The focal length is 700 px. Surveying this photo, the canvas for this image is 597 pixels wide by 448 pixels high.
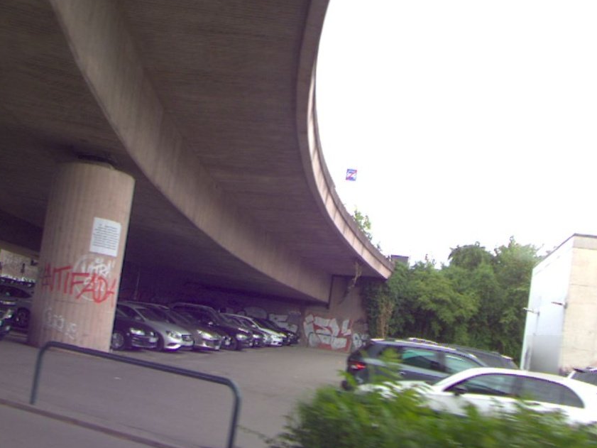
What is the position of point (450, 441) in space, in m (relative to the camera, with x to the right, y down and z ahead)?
(1.21, 1.67, 5.50)

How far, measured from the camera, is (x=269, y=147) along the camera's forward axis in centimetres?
2230

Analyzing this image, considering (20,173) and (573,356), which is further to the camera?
(573,356)

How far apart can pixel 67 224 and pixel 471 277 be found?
1642 inches

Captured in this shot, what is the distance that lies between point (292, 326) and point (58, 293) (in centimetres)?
3496

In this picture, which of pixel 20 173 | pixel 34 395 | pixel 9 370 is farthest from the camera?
pixel 20 173

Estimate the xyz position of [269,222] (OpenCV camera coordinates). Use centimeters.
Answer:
(-141, -4, 3327)

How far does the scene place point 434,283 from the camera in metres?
50.3

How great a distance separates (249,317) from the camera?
4218 cm

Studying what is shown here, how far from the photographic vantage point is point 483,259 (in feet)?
176

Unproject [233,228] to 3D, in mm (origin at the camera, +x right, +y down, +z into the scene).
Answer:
(-2840, 196, 30652)

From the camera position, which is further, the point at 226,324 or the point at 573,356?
the point at 226,324

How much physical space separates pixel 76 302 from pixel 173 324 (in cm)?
839

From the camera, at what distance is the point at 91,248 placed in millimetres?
16596

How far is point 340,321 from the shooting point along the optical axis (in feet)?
164

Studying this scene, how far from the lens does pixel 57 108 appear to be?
14.4 m

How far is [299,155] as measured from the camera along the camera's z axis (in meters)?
22.8

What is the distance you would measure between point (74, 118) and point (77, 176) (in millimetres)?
2058

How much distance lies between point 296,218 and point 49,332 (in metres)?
17.1

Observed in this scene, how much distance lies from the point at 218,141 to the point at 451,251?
1438 inches

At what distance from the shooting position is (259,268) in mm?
35225

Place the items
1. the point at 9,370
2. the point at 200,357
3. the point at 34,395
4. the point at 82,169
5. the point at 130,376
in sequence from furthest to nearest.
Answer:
the point at 200,357 > the point at 82,169 > the point at 130,376 > the point at 9,370 > the point at 34,395

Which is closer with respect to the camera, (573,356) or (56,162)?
(56,162)
